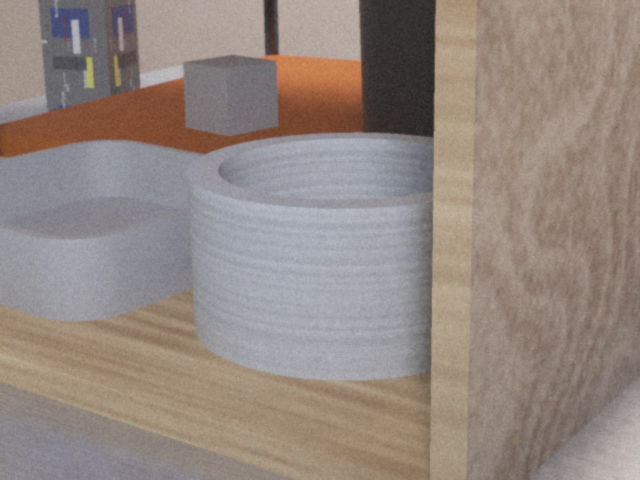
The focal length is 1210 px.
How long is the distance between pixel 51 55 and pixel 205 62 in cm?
16.9

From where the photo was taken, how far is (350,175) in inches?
15.55

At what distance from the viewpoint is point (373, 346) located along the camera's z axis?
1.056 feet

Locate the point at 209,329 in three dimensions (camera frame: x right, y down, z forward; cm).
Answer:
(-3.2, 2.6, 34.5)

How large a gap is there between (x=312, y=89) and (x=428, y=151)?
1.167 ft

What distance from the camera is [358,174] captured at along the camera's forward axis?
0.40m

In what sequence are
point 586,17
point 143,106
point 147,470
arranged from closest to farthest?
1. point 586,17
2. point 147,470
3. point 143,106

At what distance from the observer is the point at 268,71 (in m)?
0.61

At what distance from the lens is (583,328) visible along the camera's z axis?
0.30 meters

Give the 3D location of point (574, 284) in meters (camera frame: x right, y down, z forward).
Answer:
(0.062, 0.011, 0.295)

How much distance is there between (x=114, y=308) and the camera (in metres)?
0.37

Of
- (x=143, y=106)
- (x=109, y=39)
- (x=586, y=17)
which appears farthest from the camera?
(x=109, y=39)

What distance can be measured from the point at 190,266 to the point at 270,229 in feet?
0.28

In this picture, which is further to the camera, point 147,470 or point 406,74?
point 406,74

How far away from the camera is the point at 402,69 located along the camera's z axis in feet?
1.73

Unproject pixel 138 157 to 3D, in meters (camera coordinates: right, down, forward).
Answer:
(-0.074, -0.034, 0.490)

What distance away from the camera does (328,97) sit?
70.3 cm

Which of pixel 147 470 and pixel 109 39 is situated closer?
pixel 147 470

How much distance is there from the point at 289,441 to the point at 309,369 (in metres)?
0.04

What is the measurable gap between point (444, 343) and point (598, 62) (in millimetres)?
81

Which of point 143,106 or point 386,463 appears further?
point 143,106

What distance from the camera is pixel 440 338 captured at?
0.26 m

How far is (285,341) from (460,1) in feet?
0.40
